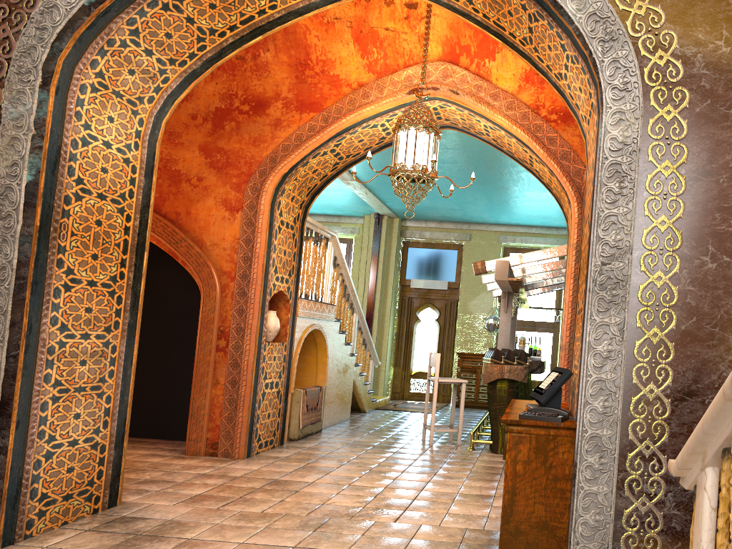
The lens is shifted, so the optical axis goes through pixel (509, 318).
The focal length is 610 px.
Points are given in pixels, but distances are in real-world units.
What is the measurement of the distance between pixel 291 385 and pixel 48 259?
14.4 ft

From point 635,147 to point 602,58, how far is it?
589 mm

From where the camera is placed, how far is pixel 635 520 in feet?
12.0

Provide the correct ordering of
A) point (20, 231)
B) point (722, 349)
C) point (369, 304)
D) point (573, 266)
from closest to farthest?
1. point (722, 349)
2. point (20, 231)
3. point (573, 266)
4. point (369, 304)

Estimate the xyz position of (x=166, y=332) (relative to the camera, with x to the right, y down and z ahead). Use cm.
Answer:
(-453, 19, 797)

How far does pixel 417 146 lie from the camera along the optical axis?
5983 millimetres

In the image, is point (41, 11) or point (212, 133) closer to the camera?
point (41, 11)

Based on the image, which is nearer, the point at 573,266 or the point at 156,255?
the point at 573,266

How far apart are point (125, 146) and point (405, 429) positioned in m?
6.46

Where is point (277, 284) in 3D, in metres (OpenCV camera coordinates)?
(-2.93, -0.41, 7.57)

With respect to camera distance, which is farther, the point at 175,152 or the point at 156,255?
the point at 156,255

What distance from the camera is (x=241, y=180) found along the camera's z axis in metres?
7.19

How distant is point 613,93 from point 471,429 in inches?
309

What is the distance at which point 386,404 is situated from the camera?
1362cm

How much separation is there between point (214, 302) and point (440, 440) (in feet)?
12.5

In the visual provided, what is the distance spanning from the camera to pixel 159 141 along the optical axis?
5094mm

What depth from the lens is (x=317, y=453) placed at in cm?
763

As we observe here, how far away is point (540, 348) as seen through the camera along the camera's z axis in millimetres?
12402

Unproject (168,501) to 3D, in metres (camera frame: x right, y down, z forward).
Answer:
(-2.88, 1.55, 5.14)

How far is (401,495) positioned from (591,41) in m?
4.27

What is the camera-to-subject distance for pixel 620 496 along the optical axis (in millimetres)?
3678

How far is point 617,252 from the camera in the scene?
365 cm

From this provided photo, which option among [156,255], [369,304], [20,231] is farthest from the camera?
[369,304]
